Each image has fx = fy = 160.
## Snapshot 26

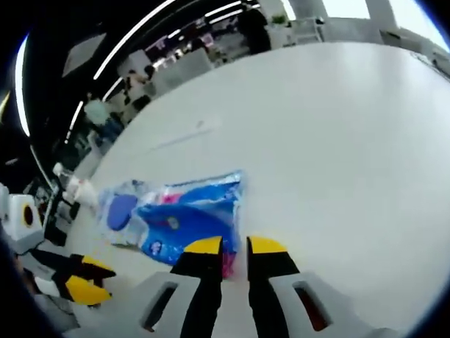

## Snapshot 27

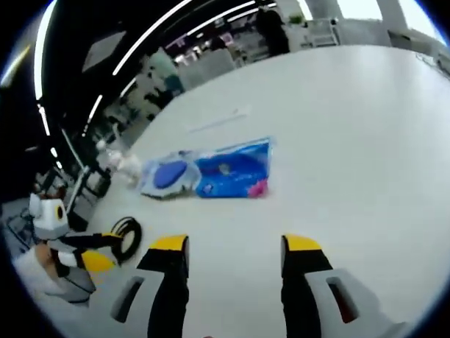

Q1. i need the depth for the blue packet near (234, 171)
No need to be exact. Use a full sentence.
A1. The camera is separated from the blue packet near (234, 171) by 25 centimeters.

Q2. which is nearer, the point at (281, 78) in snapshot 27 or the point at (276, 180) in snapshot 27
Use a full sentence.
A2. Of the point at (281, 78) in snapshot 27 and the point at (276, 180) in snapshot 27, the one in front from the camera's view is the point at (276, 180) in snapshot 27.

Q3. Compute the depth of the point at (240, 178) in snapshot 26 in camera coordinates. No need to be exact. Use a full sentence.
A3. The z-distance from the camera to the point at (240, 178) in snapshot 26 is 17 centimeters.

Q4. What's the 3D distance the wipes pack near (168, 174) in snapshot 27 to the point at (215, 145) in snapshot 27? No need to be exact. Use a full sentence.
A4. The estimated distance from the point at (215, 145) in snapshot 27 to the wipes pack near (168, 174) in snapshot 27 is 13 centimeters.

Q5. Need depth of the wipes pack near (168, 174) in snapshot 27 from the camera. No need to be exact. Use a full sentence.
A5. The camera depth at the wipes pack near (168, 174) in snapshot 27 is 34 centimeters.

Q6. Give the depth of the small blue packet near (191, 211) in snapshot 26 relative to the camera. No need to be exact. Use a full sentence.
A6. Measured from the camera, the small blue packet near (191, 211) in snapshot 26 is 14 centimeters away.

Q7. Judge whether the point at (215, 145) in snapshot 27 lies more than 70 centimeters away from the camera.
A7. no

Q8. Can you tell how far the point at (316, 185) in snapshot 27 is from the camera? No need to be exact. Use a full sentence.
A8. Looking through the camera, the point at (316, 185) in snapshot 27 is about 17 centimeters away.

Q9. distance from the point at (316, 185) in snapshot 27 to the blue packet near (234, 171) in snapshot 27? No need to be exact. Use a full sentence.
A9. The distance from the point at (316, 185) in snapshot 27 to the blue packet near (234, 171) in snapshot 27 is 13 centimeters.

